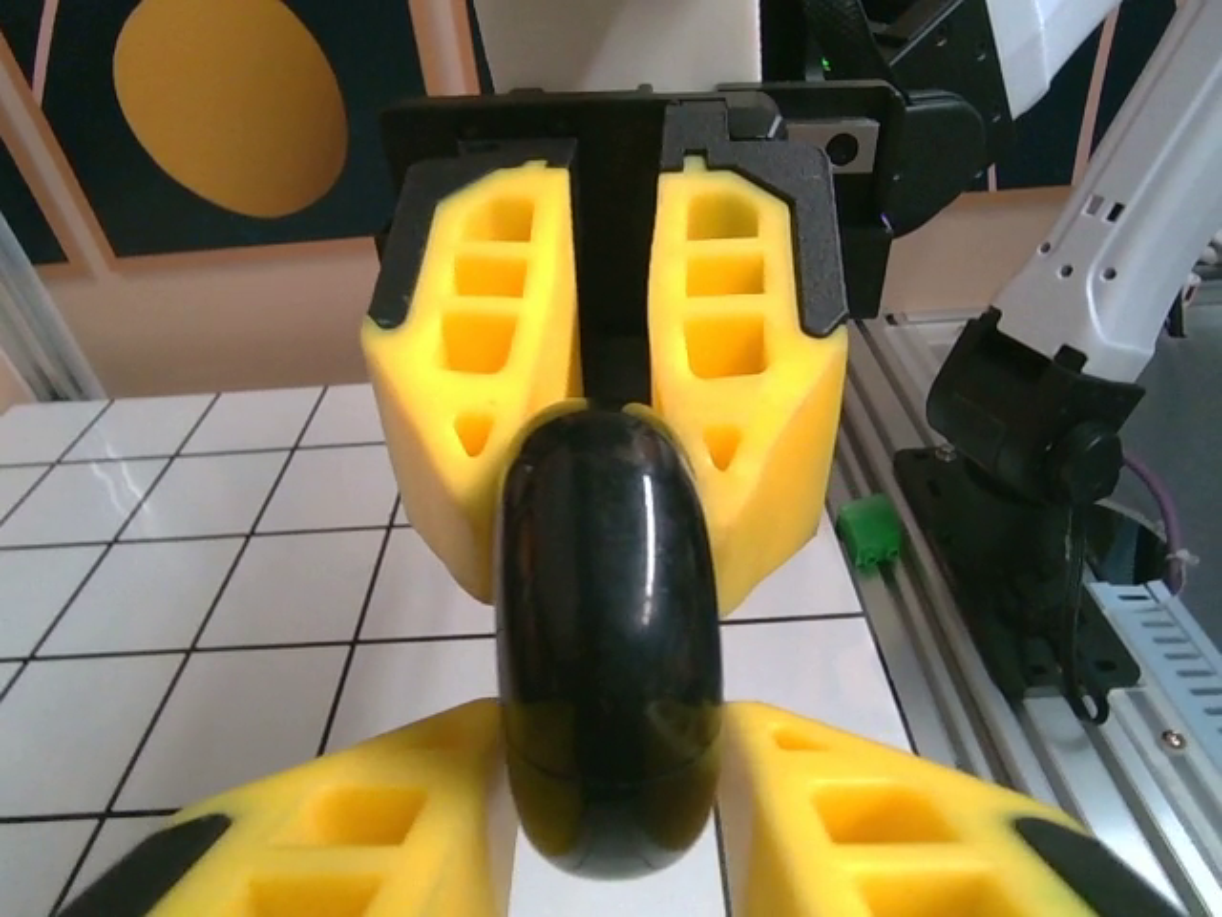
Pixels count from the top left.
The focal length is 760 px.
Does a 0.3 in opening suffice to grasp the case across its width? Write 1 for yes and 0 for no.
0

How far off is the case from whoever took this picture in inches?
2.4

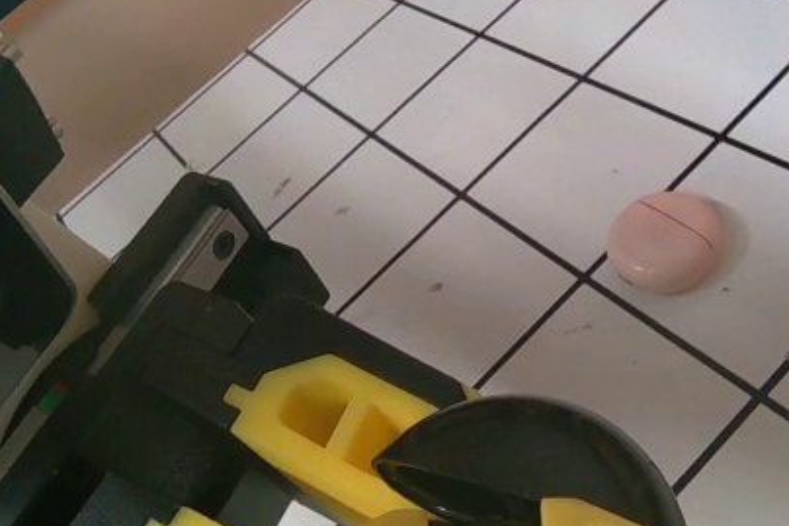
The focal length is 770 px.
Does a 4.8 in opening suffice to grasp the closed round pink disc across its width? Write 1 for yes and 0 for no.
1

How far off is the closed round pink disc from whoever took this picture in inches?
13.2

